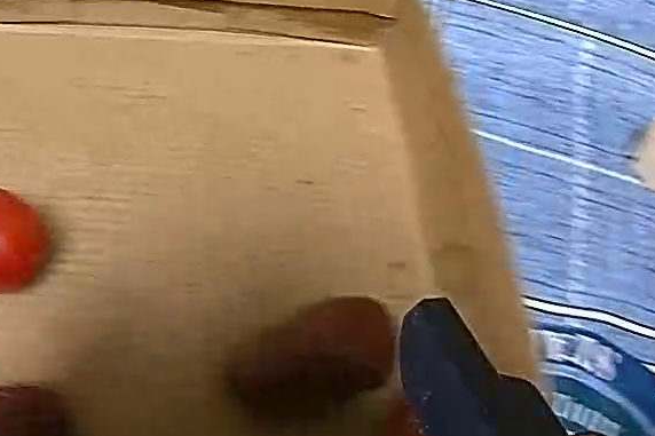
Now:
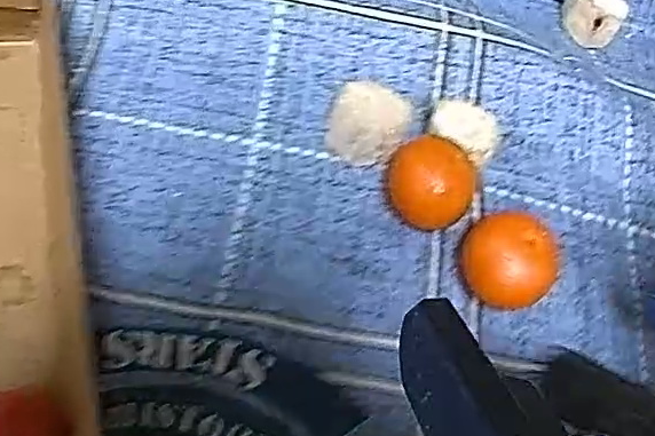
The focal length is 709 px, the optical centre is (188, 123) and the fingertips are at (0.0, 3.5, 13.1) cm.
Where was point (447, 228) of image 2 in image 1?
out of view
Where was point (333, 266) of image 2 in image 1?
[650, 275]
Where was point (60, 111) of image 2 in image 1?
[457, 121]
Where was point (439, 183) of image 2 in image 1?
out of view
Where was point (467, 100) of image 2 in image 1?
out of view
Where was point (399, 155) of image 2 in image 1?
out of view
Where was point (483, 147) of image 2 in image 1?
out of view
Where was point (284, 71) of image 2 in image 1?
[592, 101]
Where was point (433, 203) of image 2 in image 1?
out of view
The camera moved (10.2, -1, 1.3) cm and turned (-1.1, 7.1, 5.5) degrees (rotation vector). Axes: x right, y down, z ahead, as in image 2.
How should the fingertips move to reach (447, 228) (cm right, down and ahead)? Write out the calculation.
In image 1: out of view, so can't triangulate
Depth ≈ 23.0 cm
Right of the camera ≈ 8.9 cm
Down from the camera ≈ 3.6 cm
From the fingertips = (right, down, depth) - fingertips = (8.9, 3.6, 23.0) - (0.0, 3.5, 13.1) = (8.9, 0.1, 9.9) cm
Is that point where the fingertips would close? no
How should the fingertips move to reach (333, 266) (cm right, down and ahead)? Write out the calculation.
In image 1: (650, 275)
Lens distortion: too large to triangulate
Depth ≈ 22.7 cm
Right of the camera ≈ 4.8 cm
Down from the camera ≈ 4.7 cm
From the fingertips = (right, down, depth) - fingertips = (4.8, 4.7, 22.7) - (0.0, 3.5, 13.1) = (4.8, 1.2, 9.6) cm
Is that point where the fingertips would close? no
